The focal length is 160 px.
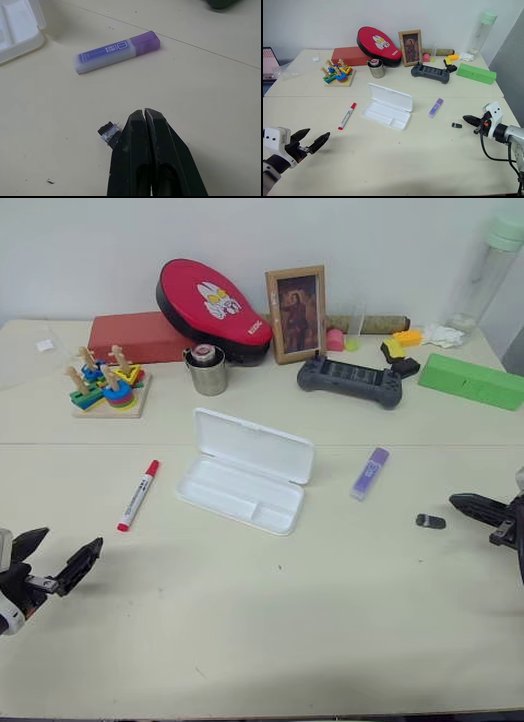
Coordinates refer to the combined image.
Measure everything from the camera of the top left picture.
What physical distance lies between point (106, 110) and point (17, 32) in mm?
233

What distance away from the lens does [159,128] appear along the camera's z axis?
0.236ft

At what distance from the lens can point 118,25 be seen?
274mm

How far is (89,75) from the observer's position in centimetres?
21.7

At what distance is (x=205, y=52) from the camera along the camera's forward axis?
0.729ft

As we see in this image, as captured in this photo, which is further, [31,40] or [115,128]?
[31,40]

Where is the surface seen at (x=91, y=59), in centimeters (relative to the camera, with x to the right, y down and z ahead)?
(-4.6, -5.0, 20.2)

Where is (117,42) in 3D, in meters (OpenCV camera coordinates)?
(-0.015, -0.073, 0.210)

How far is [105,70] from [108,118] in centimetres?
7.5

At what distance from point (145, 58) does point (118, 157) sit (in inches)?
7.21

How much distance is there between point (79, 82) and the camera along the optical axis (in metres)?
0.212

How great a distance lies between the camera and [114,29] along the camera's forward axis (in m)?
0.269

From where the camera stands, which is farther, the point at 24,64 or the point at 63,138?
the point at 24,64

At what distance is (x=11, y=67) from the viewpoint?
0.236 meters

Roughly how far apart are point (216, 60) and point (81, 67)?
179 millimetres

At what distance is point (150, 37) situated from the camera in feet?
0.689

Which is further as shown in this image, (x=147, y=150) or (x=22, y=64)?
(x=22, y=64)
